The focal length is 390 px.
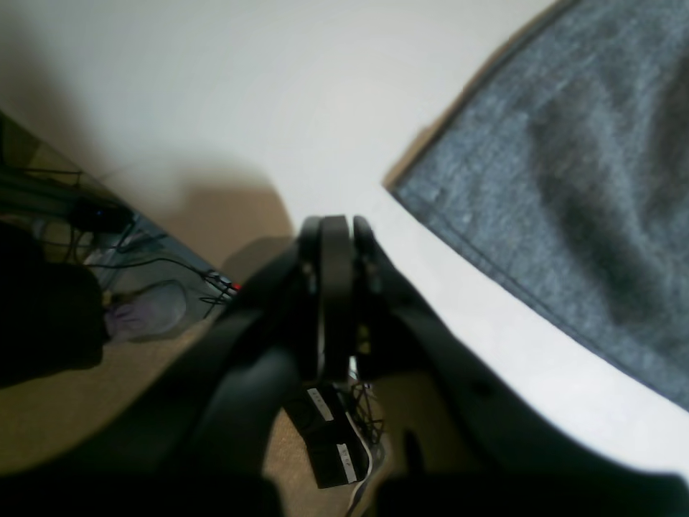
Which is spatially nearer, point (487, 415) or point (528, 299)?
point (487, 415)

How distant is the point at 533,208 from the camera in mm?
141

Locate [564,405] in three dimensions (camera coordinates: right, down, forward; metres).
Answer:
(0.079, 0.053, 0.141)

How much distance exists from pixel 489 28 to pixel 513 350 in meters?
0.117

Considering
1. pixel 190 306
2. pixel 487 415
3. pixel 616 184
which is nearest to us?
pixel 487 415

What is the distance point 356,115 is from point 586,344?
0.383 ft

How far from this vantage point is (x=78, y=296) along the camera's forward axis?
0.676m

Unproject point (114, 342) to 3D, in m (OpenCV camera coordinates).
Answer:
(-0.516, 0.188, 0.854)

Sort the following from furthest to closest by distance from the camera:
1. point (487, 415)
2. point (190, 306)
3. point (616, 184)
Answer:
point (190, 306) > point (616, 184) > point (487, 415)

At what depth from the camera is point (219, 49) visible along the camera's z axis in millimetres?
150

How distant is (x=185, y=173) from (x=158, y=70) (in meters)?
0.043

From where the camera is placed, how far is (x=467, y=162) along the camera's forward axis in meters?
0.142

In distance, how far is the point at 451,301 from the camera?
0.470ft

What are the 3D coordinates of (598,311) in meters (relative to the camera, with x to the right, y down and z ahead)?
(0.089, 0.019, 0.138)

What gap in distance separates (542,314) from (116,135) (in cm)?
17.5

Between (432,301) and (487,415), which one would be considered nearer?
(487,415)

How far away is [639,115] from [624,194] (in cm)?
2.8

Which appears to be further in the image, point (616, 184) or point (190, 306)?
point (190, 306)

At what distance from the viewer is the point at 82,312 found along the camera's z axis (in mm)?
682

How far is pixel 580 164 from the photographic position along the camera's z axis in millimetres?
139

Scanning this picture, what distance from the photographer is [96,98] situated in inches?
6.00

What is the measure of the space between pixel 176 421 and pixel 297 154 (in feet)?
0.364

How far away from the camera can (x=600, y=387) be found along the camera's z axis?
140 mm
